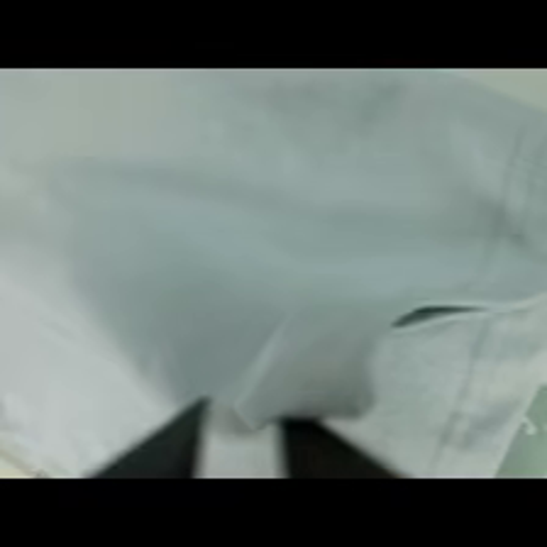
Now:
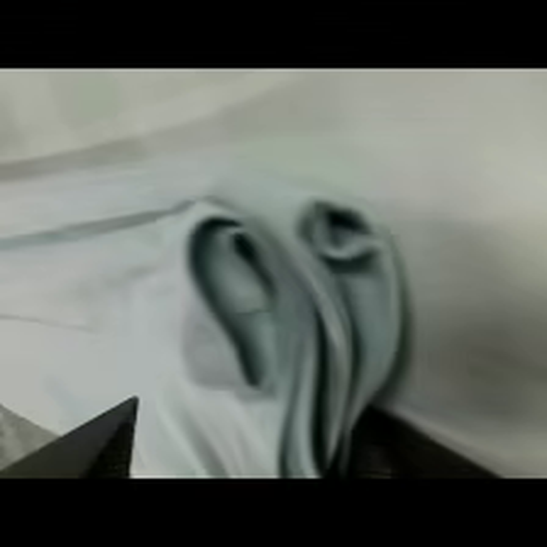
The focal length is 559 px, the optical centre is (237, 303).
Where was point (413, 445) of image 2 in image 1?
on the gripper
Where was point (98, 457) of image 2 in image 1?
on the gripper
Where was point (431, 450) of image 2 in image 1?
on the gripper
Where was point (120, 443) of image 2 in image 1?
on the gripper
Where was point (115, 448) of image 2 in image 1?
on the gripper
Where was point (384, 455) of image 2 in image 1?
on the gripper
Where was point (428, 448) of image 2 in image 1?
on the gripper
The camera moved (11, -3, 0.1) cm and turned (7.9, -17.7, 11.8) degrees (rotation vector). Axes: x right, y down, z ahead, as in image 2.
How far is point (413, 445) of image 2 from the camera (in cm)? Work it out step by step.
Same point in image 1: it moves with the camera, so can't triangulate
Depth by eye ≈ 15.1 cm
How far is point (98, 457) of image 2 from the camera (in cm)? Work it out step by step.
Same point in image 1: it moves with the camera, so can't triangulate
Depth by eye ≈ 15.2 cm
